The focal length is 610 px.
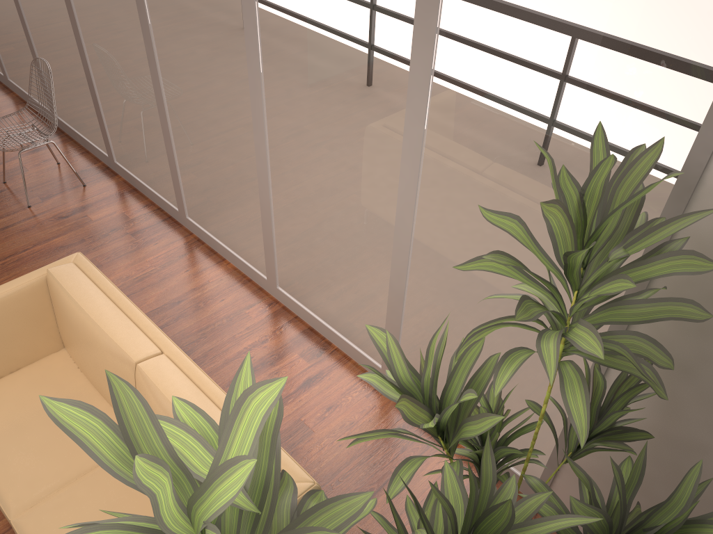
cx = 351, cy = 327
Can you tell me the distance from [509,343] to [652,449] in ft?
2.19

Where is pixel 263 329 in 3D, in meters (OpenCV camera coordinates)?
(-0.55, 0.02, 3.79)

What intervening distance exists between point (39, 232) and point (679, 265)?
4266 millimetres

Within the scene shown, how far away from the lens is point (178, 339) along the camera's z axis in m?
3.71

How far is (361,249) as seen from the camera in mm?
3031

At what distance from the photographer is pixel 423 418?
1737 mm

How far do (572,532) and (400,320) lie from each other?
155 centimetres

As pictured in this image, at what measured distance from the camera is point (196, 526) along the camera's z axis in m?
0.90

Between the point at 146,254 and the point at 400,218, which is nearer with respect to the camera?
the point at 400,218

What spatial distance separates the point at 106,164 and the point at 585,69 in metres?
4.33

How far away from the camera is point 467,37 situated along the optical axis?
6.62ft

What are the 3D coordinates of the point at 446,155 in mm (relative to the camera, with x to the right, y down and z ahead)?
(359, -649, 2328)

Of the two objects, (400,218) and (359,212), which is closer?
(400,218)

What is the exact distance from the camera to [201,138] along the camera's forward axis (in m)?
3.67

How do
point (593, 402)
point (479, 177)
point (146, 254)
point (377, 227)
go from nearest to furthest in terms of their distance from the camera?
point (593, 402) → point (479, 177) → point (377, 227) → point (146, 254)

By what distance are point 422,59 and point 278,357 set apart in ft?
6.43

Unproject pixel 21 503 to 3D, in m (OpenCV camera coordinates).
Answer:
(-1.33, 0.71, 2.48)

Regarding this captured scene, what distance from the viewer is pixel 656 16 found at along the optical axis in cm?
158

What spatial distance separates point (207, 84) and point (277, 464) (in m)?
2.72

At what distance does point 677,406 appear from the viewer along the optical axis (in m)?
2.12

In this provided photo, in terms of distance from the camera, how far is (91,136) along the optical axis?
5.02 meters

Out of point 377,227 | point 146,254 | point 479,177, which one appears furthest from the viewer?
point 146,254
